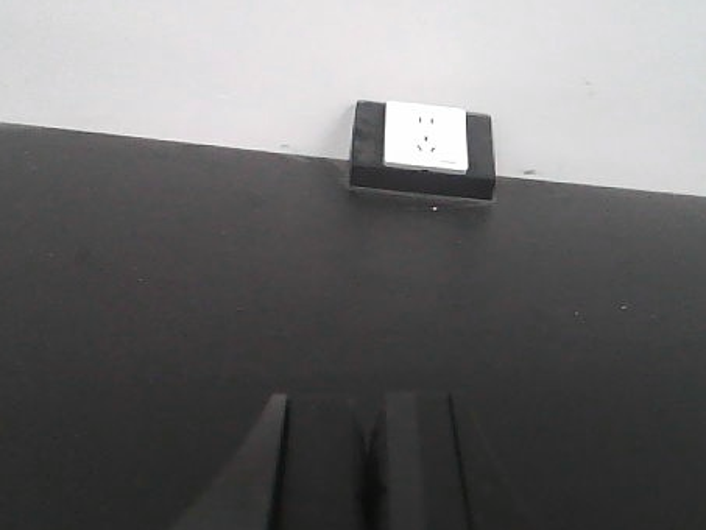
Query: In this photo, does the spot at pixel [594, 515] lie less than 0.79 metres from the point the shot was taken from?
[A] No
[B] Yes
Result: B
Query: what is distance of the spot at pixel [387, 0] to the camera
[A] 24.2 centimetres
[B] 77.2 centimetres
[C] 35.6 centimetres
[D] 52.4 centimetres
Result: B
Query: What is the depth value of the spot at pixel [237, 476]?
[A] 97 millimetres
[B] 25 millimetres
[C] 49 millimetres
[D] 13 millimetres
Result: A
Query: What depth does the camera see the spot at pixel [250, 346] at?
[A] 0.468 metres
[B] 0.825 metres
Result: A
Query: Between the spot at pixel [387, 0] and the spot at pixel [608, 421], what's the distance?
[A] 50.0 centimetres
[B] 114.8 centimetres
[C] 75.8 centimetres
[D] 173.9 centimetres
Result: A
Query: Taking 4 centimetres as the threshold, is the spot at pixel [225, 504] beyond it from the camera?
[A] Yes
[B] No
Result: A
